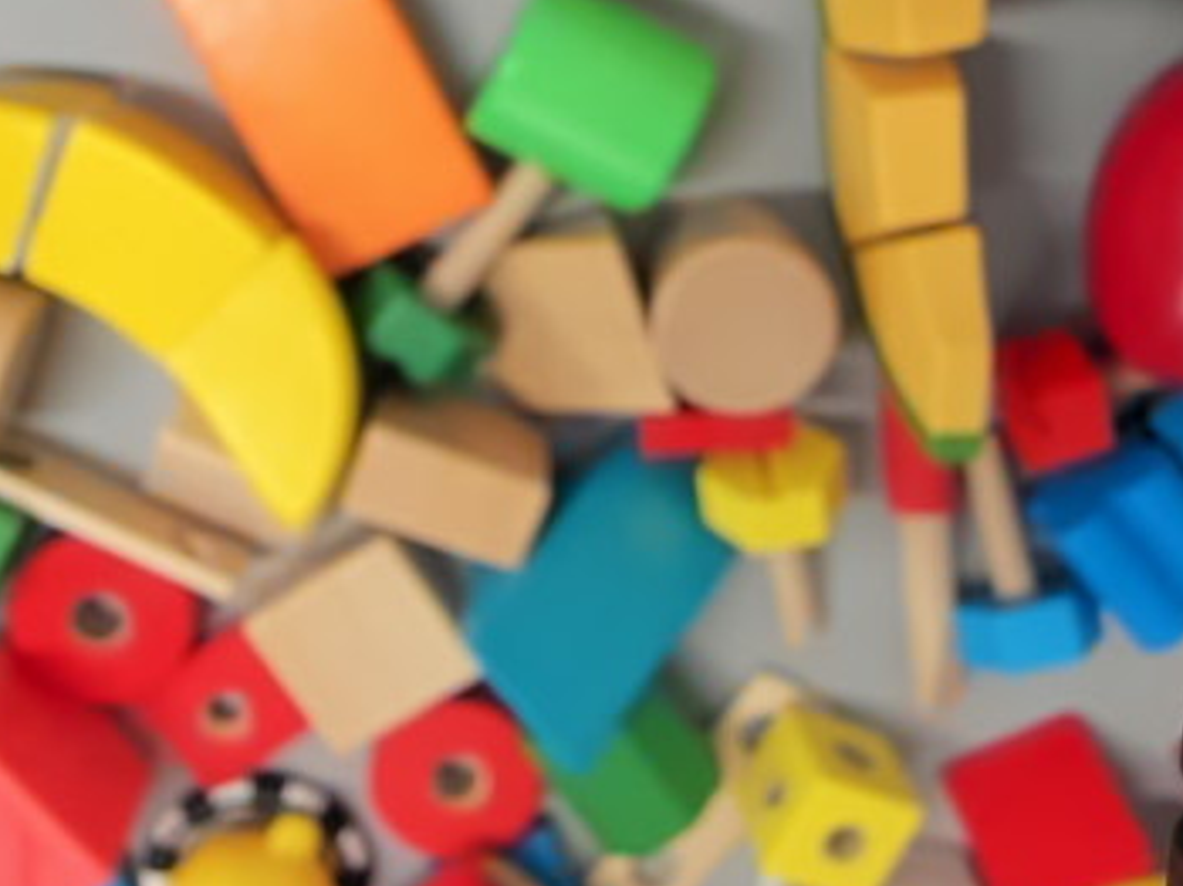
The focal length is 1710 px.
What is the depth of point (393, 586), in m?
0.425
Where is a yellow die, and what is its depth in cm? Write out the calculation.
Pixel: (833, 806)
Opposite edges: (749, 761), (907, 851)
Size in pixels = sqrt((907 - 749)**2 + (851 - 761)**2) = 182 px
Real size ~ 4.5 cm
Distance = focal length * real size / size in pixels = 1710 * 4.5 / 182 = 42.3 cm
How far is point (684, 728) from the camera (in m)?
0.435
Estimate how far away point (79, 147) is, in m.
0.377
